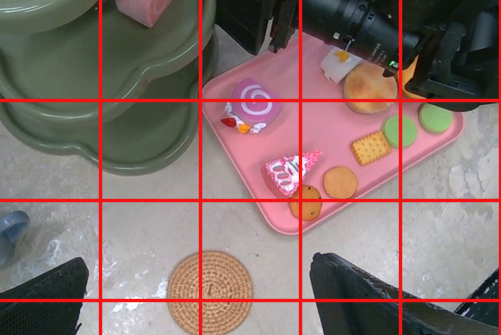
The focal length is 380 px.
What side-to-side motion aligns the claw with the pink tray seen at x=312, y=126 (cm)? Right 12.1 cm
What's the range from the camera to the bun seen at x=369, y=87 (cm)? Approximately 46.0 cm
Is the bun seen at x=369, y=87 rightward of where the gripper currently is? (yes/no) Yes
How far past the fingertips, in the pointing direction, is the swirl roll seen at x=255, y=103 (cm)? Approximately 30.2 cm
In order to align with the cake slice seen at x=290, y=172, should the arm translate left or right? Right
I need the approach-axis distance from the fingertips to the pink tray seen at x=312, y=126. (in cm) Approximately 31.3 cm
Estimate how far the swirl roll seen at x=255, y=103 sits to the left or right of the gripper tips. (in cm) Right 4.4 cm
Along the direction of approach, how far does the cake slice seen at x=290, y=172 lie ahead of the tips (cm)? Approximately 23.3 cm
